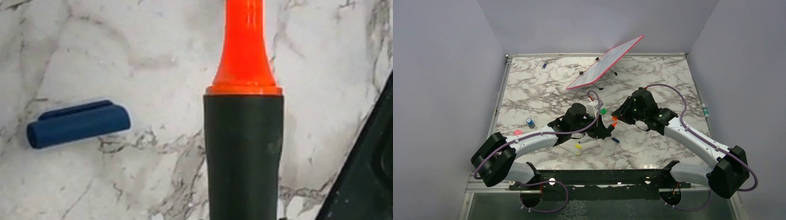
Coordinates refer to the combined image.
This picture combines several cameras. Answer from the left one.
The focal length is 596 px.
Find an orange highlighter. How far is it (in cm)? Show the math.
Location: (245, 167)
Endpoints: (210, 205), (277, 205)
Size in pixels = 277 - 210 = 67 px
True size ≈ 1.4 cm
Distance from the camera = focal length * true size / size in pixels = 596 * 1.4 / 67 = 12.5 cm
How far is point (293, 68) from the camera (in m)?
0.34
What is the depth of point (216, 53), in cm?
30.7
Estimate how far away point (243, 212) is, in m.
0.12
